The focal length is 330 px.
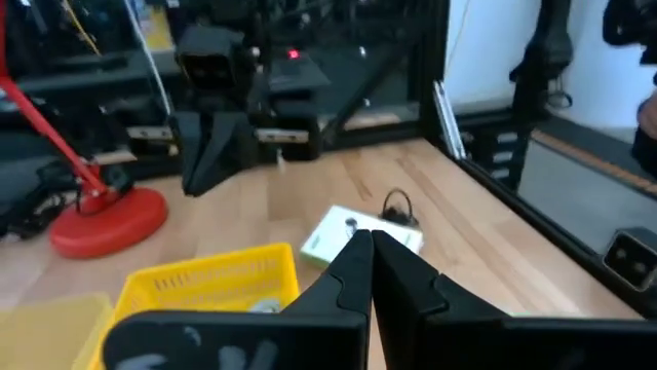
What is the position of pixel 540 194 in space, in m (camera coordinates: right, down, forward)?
(1.219, 0.036, 1.925)

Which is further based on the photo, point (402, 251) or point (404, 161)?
point (404, 161)

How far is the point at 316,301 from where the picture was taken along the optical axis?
62 millimetres

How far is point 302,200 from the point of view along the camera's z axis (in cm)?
51.4

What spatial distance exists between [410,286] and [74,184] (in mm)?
717

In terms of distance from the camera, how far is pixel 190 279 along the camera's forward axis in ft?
1.060

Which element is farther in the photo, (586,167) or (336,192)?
(586,167)

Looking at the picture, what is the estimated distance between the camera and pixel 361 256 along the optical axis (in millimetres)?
84

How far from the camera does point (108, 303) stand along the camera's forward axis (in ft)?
0.896

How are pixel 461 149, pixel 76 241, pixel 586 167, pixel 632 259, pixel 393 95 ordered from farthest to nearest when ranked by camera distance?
pixel 586 167 → pixel 393 95 → pixel 461 149 → pixel 76 241 → pixel 632 259

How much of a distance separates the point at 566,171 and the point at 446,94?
6.588 feet

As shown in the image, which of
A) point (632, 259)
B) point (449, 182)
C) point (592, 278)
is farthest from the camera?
point (449, 182)

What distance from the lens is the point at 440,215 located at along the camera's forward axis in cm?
45.3

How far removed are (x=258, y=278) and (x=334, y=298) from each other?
0.293 meters

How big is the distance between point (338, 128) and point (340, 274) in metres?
0.607

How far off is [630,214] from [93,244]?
2263mm

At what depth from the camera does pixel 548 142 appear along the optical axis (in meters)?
2.597

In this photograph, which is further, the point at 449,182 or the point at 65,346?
the point at 449,182

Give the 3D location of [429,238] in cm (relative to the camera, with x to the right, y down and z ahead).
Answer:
(12.1, 6.2, 41.0)

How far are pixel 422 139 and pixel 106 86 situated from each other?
80.3cm

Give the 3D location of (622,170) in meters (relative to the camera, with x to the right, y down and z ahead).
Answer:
(1.860, -0.119, 2.102)

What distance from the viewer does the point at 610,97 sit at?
8.216 ft

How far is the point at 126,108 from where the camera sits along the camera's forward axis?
0.301 m
